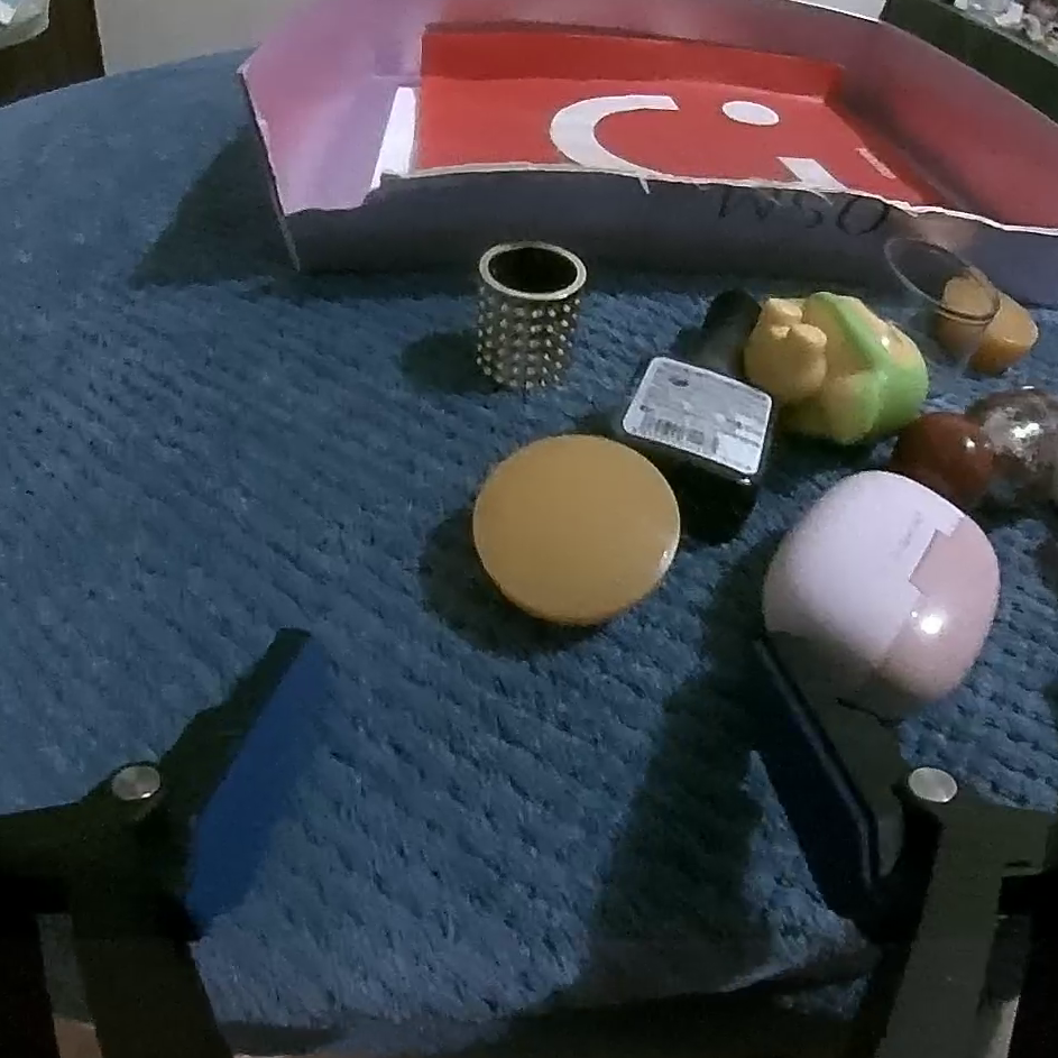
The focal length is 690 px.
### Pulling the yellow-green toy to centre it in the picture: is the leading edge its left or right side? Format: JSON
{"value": "left"}

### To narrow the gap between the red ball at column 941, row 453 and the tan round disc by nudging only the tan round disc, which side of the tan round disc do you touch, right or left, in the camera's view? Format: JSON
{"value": "left"}

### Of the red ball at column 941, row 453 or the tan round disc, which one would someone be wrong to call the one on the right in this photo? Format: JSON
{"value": "the tan round disc"}

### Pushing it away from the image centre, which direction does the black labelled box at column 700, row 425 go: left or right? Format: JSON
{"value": "right"}

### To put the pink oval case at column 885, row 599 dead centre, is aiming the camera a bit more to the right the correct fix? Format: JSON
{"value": "yes"}

